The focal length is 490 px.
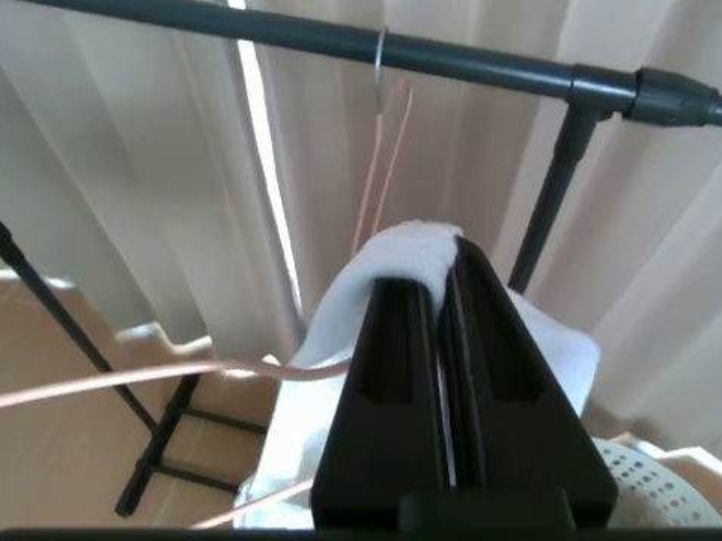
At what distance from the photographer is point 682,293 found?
791 mm

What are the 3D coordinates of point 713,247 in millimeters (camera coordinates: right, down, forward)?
(538, -36, 694)

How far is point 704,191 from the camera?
627 millimetres

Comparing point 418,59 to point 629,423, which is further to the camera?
point 629,423

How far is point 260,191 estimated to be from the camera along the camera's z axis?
829mm

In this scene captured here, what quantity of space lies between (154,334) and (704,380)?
55.17 inches

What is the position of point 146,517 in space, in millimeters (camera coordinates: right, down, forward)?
(-495, 576, 1147)

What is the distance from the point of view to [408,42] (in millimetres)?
322

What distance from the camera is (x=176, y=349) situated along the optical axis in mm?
1404

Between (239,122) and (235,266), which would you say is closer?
(239,122)

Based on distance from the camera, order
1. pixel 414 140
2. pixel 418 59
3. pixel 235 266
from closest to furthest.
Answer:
pixel 418 59, pixel 414 140, pixel 235 266

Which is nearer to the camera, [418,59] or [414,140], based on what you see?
[418,59]

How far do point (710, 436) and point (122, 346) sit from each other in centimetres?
155.1

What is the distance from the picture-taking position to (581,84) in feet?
0.98

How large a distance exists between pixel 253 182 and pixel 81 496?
2.947 ft

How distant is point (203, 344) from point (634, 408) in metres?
1.10

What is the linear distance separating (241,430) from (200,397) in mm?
150

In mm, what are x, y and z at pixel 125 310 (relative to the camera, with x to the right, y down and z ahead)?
(-611, 105, 1303)

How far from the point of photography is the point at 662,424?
3.607 feet

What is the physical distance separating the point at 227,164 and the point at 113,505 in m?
0.88

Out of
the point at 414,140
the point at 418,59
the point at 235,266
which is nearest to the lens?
the point at 418,59

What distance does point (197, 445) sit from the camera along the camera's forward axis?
1254mm

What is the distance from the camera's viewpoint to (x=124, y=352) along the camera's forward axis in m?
1.40
